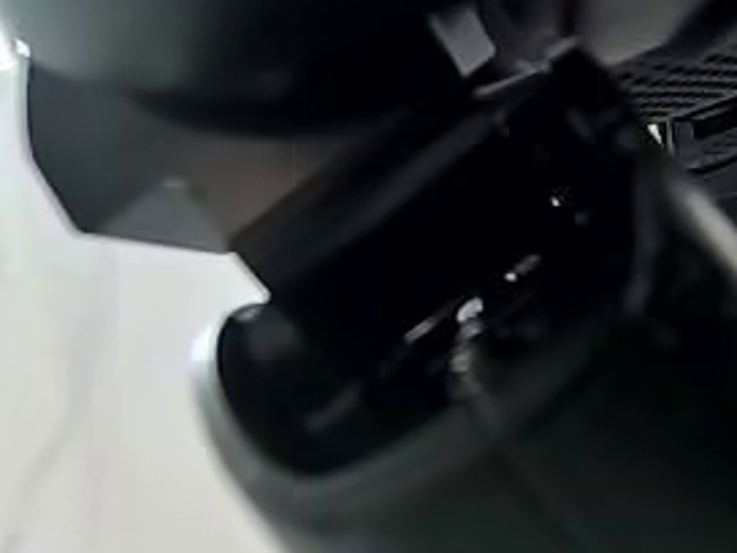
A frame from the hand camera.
What is the distance between the camera and the spot at (288, 169)?
=> 7.3 cm
Based on this photo, what's the distance between the spot at (288, 169) and the spot at (58, 410)?
=> 71.1 cm
Given 10 cm, is the spot at (545, 25) nearer the camera than that?
=> yes
what is distance of the spot at (326, 462) to the camera
=> 6.7 cm
Let me know the depth of the spot at (39, 123).
=> 7.4 cm
What's the as-the-crow-flies distance from the spot at (226, 120) to the spot at (326, 462)?
=> 3.0 cm
Estimate depth: the spot at (58, 410).
=> 73.0 cm
